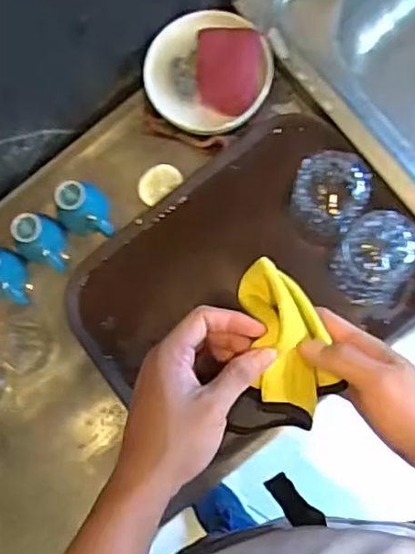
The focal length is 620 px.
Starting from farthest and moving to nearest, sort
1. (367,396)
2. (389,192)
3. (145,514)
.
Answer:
(389,192) → (367,396) → (145,514)

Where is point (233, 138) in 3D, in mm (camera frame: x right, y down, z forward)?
(32, -169, 802)

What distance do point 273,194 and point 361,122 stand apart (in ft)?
0.442

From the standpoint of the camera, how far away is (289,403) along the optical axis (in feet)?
1.534

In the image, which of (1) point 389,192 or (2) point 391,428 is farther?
(1) point 389,192

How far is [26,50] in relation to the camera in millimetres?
685

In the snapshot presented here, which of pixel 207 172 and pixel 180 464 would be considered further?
pixel 207 172

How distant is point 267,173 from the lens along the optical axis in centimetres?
81.7

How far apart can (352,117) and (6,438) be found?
0.585m

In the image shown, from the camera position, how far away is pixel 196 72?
779 mm

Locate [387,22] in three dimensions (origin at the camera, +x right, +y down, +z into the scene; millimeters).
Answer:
(251, -349, 920)

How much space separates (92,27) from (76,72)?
0.183ft

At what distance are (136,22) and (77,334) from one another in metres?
0.376

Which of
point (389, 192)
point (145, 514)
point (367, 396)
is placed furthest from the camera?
point (389, 192)

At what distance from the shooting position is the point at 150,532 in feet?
1.316

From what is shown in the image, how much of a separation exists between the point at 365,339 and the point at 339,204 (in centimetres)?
29.6

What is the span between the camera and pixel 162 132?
81.7cm

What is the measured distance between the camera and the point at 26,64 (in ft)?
2.287

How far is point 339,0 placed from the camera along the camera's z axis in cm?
82.8

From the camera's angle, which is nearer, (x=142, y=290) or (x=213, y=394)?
(x=213, y=394)

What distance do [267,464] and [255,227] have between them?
886 millimetres

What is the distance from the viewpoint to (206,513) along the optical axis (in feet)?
4.354

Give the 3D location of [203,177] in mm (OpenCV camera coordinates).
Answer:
(-5, -123, 807)
